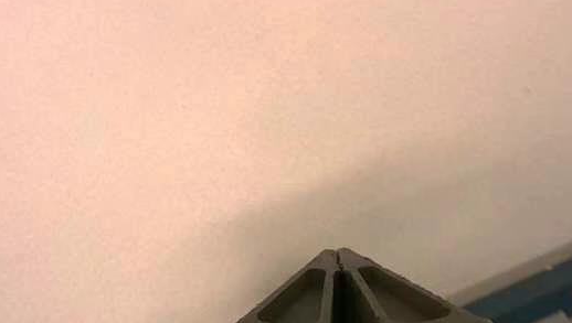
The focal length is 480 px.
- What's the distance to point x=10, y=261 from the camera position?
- 347 millimeters
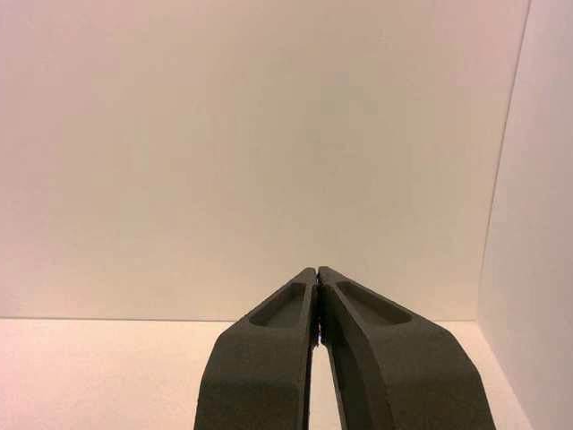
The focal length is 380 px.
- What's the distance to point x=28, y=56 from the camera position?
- 545 millimeters
